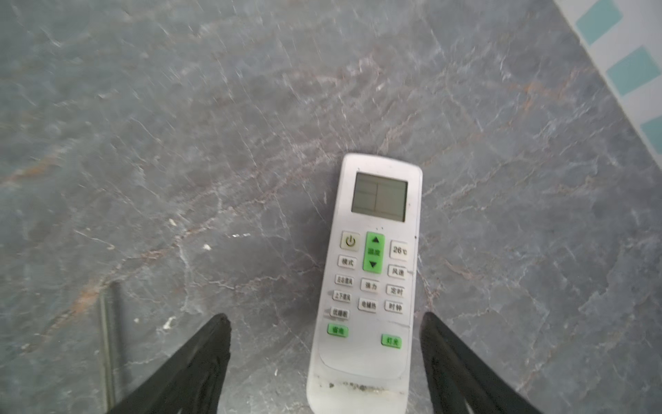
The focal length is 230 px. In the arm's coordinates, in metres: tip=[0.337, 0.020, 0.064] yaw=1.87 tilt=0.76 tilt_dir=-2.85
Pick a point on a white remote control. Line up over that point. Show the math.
White remote control: pixel (362, 342)
Spot straight below the gripper: (322, 313)
Offset right in the picture ≈ 0.022 m
Offset up in the picture ≈ -0.014 m
Picture right, in the arm's axes = (cos(yaw), sin(yaw)) = (cos(1.87), sin(1.87)) = (-0.295, 0.956)
Picture up, in the arm's axes = (-sin(yaw), cos(yaw)) = (-0.956, -0.295)
Move = offset right × picture right + offset up × picture up = 0.022 × (-0.295, 0.956) + (-0.014) × (-0.956, -0.295) = (0.007, 0.025) m
Target = tip + move = (0.337, 0.020) + (0.007, 0.025) = (0.344, 0.045) m
Distance to move = √(0.007² + 0.025²) = 0.026 m
Lined up before the move (within 0.02 m)? 0.026 ≥ 0.02, so no
